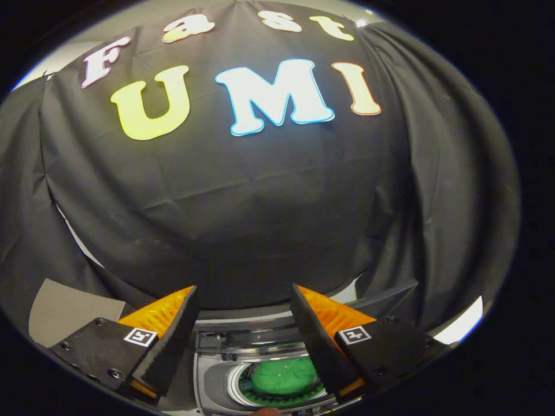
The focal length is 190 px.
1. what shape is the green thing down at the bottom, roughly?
round, like an oval
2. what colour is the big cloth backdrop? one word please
black
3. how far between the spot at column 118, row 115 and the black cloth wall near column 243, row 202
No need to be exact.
65 cm
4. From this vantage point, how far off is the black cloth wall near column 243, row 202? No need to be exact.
67 cm
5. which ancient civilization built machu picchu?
the inca built machu picchu in the 15th century.
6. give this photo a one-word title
gripper
